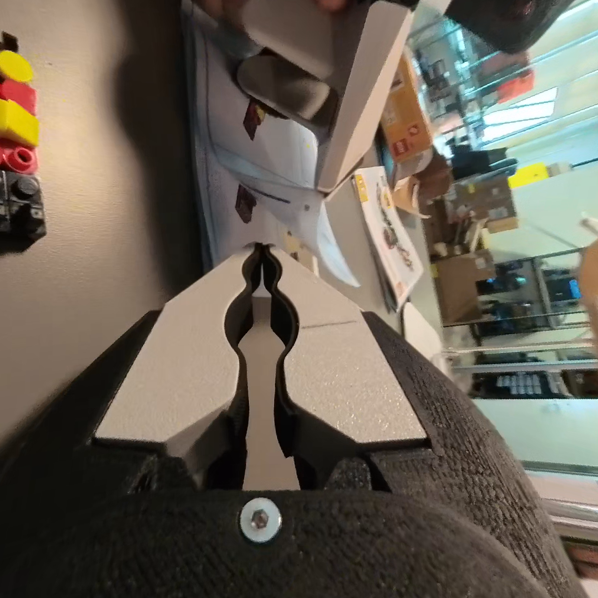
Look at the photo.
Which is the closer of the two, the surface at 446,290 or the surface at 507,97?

The surface at 446,290.

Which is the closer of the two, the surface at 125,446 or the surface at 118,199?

The surface at 125,446.

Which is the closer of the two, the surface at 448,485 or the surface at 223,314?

The surface at 448,485.

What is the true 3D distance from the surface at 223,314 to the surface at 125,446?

4.0 cm.

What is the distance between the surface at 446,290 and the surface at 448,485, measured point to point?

283.4 cm.

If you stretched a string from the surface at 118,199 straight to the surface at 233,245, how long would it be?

5.6 cm.

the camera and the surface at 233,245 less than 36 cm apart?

Yes.

